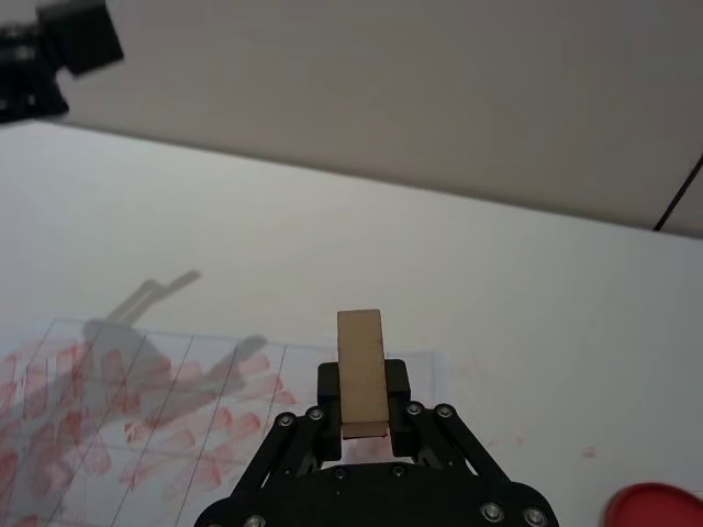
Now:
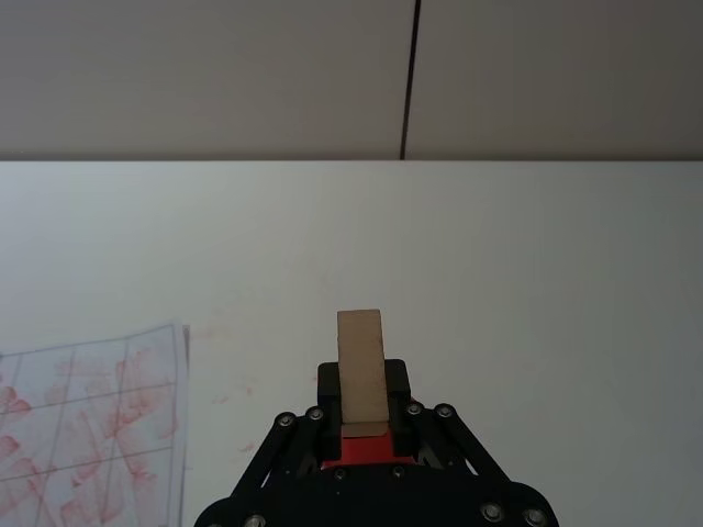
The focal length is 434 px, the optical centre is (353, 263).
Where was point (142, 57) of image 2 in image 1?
[412, 87]
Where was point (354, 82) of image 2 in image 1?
[622, 147]
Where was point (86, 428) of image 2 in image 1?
hidden
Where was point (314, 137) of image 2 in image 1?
[553, 194]
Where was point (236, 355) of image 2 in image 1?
[473, 408]
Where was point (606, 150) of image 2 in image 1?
out of view
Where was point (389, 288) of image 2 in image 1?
[644, 379]
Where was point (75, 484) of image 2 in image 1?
hidden
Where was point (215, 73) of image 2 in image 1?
[478, 113]
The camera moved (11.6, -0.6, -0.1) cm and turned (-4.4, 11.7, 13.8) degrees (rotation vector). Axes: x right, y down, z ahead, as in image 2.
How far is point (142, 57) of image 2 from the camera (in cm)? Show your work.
Match in image 1: (412, 87)
Lens distortion: small
Without the rotation = (412, 87) rotated by (4.4, -11.7, -13.8) degrees = (275, 48)
Parallax in x = 275 - 142 = 133 px
Pixels from centre = 275 - 353 = -78 px
Depth = (focal length * move right - pixels from centre * move ahead) / parallax = (434 * 11.6 - (-78) * (-0.1)) / 133 = (5034.4 - 7.8) / 133 = 5026.6 / 133 = 37.8 cm
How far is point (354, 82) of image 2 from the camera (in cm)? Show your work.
Match in image 1: (622, 147)
Lens distortion: small
Without the rotation = (622, 147) rotated by (4.4, -11.7, -13.8) degrees = (482, 76)
Parallax in x = 482 - 354 = 128 px
Pixels from centre = 482 - 353 = 129 px
Depth = (focal length * move right - pixels from centre * move ahead) / parallax = (434 * 11.6 - 129 * (-0.1)) / 128 = (5034.4 - (-12.9)) / 128 = 5047.3 / 128 = 39.4 cm
